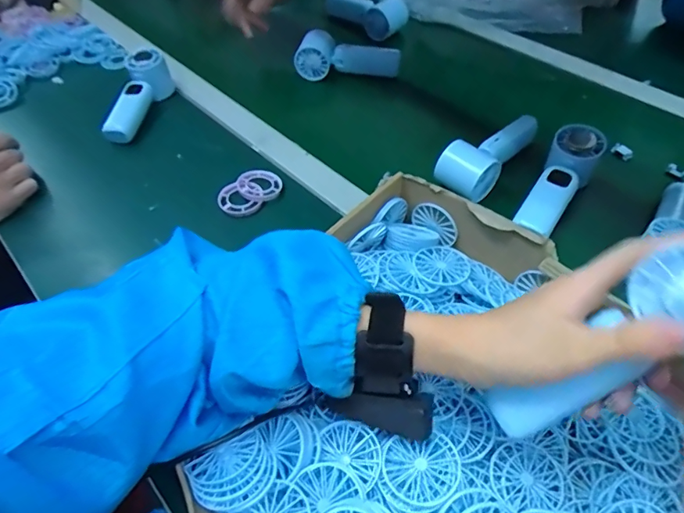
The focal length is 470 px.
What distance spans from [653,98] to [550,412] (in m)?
0.616

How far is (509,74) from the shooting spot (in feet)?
3.452

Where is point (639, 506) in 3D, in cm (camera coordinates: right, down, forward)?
(19.1, 16.0, 30.2)

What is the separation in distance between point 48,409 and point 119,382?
0.033m

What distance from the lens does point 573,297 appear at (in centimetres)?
26.4

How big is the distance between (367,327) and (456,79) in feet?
3.020

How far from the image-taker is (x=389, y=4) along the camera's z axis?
78.6 centimetres

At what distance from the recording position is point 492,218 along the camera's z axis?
1.367 ft

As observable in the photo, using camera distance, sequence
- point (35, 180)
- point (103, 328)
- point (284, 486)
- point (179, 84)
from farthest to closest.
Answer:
point (179, 84)
point (35, 180)
point (284, 486)
point (103, 328)

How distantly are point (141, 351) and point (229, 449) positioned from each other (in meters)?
0.098

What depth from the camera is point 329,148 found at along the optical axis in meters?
0.891

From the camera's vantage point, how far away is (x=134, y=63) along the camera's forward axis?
64.0cm

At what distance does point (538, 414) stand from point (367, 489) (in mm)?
120

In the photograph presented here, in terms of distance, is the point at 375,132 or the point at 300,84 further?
the point at 375,132

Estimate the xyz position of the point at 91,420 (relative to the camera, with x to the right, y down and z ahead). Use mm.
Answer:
(-124, 81, 233)

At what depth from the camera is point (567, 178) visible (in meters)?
0.516

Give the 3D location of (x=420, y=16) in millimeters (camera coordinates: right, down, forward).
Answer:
(144, -443, 867)

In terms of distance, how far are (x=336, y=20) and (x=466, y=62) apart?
31.8 cm

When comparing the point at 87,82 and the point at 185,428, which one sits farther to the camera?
the point at 87,82

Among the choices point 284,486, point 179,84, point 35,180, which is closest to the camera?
point 284,486

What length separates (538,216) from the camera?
50.8cm

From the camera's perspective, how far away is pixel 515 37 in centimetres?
78.6

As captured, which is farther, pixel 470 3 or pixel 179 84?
pixel 470 3
